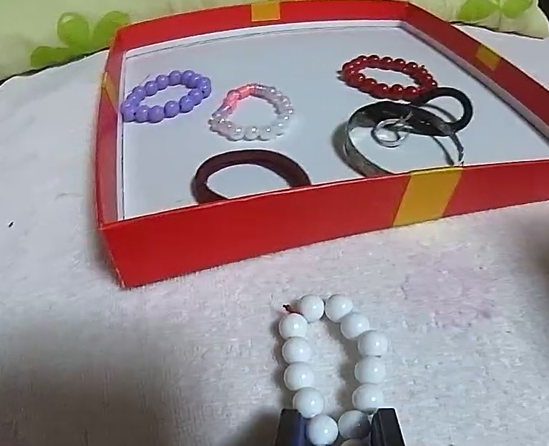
depth of pixel 545,145
Answer: roughly 241 millimetres
How far off is pixel 430,272 from whoever took this picture?
Answer: roughly 165 millimetres
how far is pixel 71,214 from pixel 400,329 in real life
Answer: roughly 160 millimetres
